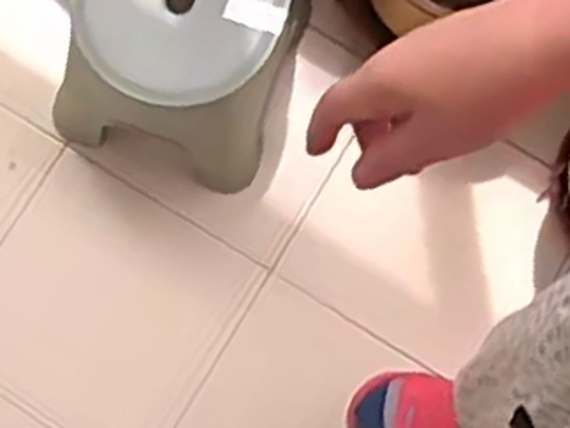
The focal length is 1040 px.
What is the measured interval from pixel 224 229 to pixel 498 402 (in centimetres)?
57.8

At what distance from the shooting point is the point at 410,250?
1.31 meters

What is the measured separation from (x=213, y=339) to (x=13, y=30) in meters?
0.48

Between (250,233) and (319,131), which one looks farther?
(250,233)

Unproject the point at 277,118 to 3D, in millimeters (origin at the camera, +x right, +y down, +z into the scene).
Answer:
(-10, -117, 1290)

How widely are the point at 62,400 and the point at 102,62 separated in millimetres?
416

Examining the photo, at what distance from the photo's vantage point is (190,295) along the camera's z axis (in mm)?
1286

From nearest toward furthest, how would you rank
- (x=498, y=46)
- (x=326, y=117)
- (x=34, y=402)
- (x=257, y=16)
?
(x=498, y=46), (x=326, y=117), (x=257, y=16), (x=34, y=402)

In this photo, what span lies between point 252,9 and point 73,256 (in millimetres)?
391

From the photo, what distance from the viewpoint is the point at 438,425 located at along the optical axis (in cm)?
122.0

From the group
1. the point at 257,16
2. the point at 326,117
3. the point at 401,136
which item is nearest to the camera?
the point at 401,136

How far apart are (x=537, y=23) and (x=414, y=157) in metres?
0.09

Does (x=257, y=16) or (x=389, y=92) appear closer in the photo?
(x=389, y=92)

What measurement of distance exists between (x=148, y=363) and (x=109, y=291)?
0.329ft

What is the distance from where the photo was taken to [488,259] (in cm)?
133.1

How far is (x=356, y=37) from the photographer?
1.37 metres

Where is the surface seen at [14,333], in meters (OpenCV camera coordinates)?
(-0.325, 0.145, 1.242)

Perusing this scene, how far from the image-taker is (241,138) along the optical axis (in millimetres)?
1247

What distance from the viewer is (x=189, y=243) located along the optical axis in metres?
1.29

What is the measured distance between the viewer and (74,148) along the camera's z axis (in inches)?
50.92

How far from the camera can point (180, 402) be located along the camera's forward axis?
1.25 meters

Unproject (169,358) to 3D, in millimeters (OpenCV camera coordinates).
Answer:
(-140, 175, 1267)

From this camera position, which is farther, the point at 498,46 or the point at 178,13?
the point at 178,13
